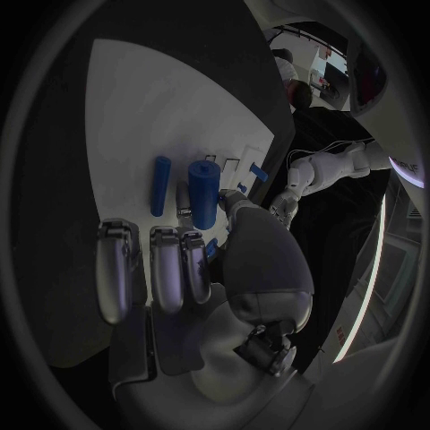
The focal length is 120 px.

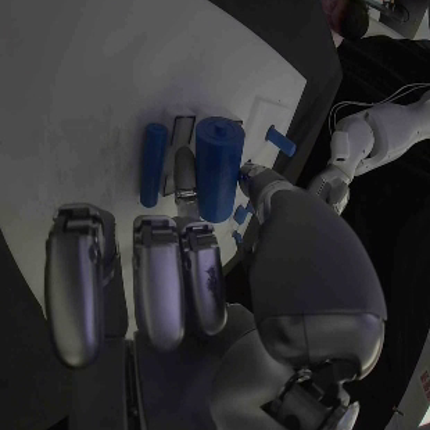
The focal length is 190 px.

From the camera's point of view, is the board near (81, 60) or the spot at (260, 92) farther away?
The spot at (260, 92)
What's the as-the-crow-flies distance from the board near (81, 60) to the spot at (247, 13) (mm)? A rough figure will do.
About 131 millimetres
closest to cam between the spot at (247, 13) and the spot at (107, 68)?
The spot at (107, 68)
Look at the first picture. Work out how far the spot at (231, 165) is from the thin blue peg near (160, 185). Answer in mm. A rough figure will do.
About 111 millimetres
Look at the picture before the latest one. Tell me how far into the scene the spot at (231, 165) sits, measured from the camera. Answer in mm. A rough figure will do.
About 175 millimetres
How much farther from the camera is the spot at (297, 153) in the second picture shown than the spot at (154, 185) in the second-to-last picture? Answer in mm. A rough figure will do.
364 millimetres
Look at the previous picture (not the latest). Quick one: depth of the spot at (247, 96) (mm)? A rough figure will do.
About 143 millimetres
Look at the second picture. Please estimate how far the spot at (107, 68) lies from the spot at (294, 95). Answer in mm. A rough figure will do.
About 286 millimetres
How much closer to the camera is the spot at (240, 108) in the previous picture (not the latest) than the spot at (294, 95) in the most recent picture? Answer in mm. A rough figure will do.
120 millimetres
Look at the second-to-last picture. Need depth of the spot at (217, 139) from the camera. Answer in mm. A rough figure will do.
About 149 millimetres
